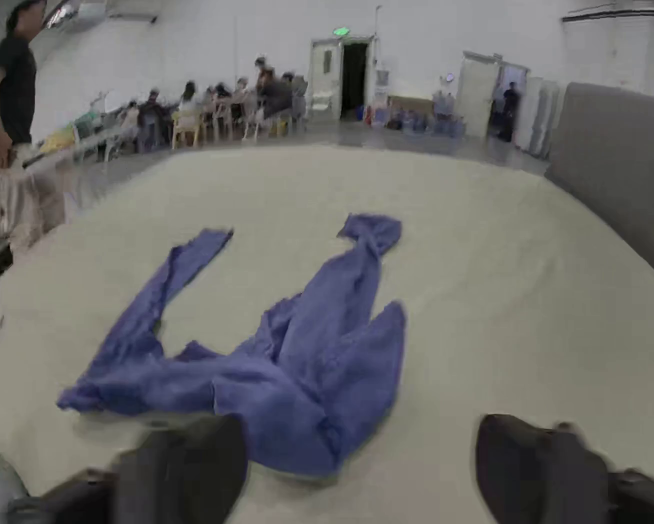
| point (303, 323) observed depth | 316 mm. |
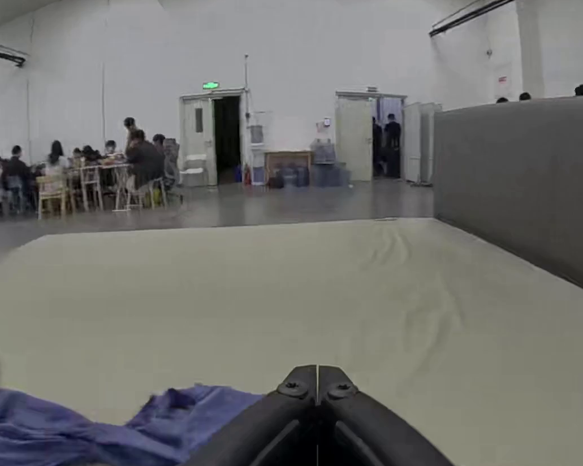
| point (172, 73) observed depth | 6368 mm. |
